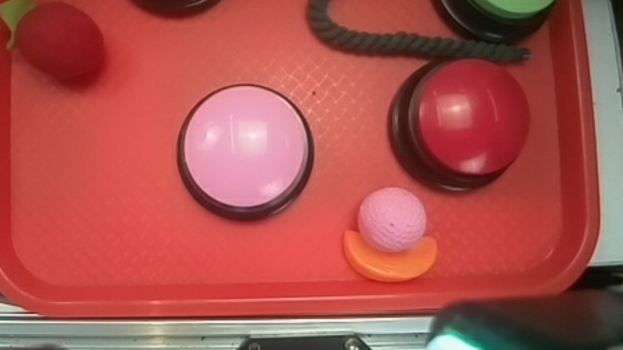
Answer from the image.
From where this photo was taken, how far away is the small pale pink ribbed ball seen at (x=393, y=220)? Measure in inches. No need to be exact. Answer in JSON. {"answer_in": 10}
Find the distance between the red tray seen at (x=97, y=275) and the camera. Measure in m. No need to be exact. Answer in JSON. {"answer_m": 0.28}
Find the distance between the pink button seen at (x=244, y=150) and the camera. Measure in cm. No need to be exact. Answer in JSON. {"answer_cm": 25}
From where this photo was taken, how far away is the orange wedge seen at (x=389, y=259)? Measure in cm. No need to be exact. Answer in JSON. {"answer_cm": 27}
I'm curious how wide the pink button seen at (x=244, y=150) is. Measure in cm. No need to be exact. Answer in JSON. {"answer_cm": 8}
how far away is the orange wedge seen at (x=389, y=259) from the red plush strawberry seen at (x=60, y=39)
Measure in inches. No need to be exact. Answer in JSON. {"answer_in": 9}
